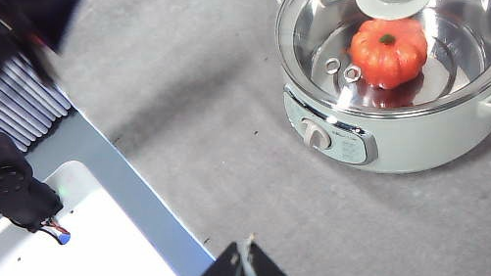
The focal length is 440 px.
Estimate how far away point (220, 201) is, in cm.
55.5
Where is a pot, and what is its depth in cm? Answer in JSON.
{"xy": [413, 127], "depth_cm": 40.0}
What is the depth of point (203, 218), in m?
0.550
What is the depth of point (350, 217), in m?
0.502
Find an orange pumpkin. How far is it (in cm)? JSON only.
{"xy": [388, 49], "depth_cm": 45.9}
